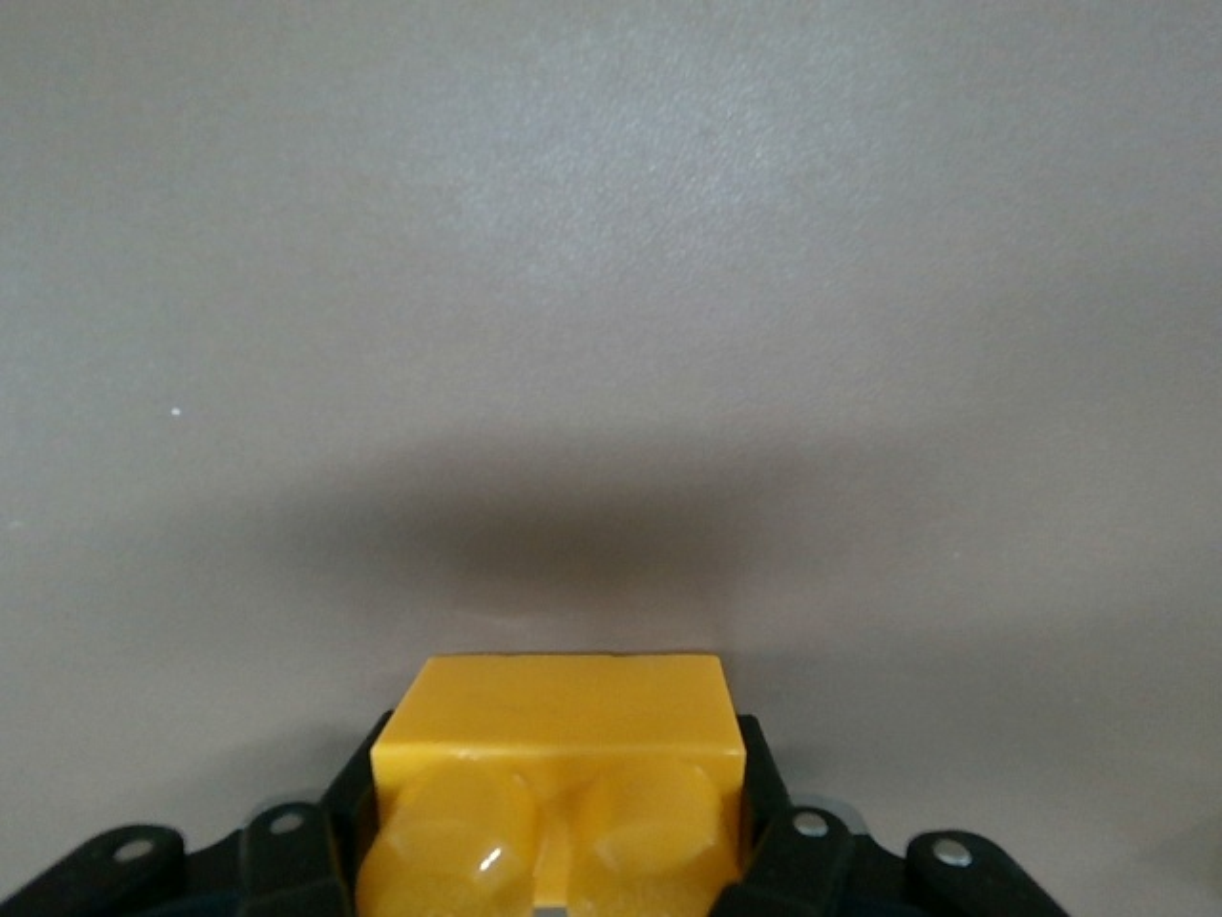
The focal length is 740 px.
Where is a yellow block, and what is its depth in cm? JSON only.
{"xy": [545, 782], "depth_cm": 12.2}
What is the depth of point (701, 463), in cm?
15.1
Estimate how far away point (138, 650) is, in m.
0.155
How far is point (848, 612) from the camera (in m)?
0.157
